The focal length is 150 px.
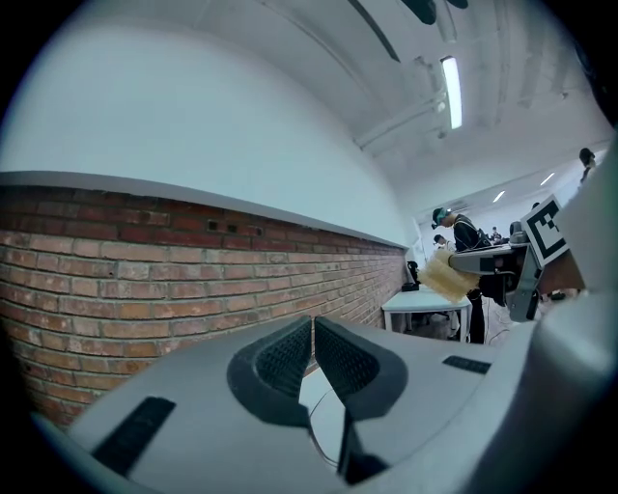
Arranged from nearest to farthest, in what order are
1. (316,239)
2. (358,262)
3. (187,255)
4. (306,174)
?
(187,255)
(306,174)
(316,239)
(358,262)

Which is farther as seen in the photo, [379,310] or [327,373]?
[379,310]

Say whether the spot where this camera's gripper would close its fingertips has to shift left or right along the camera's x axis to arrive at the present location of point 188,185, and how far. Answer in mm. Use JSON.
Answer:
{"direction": "left", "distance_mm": 352}

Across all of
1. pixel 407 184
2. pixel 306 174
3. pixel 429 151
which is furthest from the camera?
pixel 407 184

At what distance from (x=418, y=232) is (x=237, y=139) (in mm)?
3605

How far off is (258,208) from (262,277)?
0.28 meters

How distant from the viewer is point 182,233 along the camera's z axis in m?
0.40

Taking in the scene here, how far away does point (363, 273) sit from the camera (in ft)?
3.96

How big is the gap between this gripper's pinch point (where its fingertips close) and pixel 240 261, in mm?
500

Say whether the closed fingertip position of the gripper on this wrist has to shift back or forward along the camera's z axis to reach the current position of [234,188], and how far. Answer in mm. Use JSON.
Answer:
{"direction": "forward", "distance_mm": 317}

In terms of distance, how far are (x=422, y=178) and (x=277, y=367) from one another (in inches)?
149.00

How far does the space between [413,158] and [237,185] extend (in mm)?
3486

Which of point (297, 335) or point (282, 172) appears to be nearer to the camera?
point (297, 335)

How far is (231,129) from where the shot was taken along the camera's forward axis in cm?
45.2

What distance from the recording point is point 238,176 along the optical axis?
44.5 centimetres

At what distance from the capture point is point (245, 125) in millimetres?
507

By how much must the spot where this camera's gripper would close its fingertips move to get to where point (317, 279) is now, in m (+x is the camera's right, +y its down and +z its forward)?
(0.029, 0.136, 0.684)

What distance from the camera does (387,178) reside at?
272.1 cm

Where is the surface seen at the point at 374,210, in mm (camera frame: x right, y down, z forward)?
(651, -354, 1405)

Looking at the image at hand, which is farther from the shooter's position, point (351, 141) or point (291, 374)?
point (351, 141)

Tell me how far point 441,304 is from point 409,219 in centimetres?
242.7

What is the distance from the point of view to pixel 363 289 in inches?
44.99

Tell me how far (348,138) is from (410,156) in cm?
184.1

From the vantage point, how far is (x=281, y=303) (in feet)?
1.98

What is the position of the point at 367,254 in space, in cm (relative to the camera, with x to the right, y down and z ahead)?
(54.7, 8.7, 134.9)

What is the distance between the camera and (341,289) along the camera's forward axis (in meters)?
0.93

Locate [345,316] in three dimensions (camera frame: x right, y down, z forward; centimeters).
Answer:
(22.8, 47.5, 89.1)
